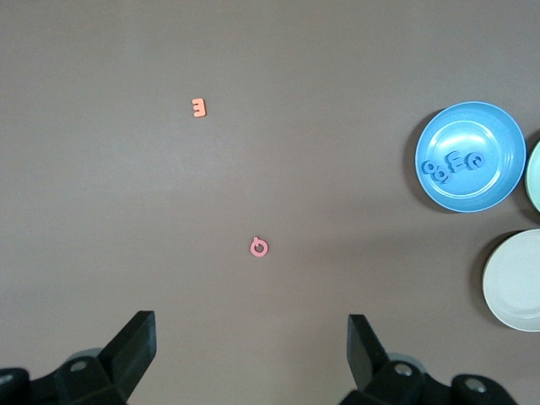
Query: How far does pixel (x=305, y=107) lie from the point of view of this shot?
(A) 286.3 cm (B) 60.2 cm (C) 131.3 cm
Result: B
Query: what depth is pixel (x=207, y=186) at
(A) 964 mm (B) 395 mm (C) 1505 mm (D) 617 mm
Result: D
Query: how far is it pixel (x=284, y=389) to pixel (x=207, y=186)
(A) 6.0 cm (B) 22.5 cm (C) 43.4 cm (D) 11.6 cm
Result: C
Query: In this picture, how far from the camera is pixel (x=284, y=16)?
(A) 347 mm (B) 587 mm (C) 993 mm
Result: B
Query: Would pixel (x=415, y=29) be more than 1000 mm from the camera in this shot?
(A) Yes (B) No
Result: B
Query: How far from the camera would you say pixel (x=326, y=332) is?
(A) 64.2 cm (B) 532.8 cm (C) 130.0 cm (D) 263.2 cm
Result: A
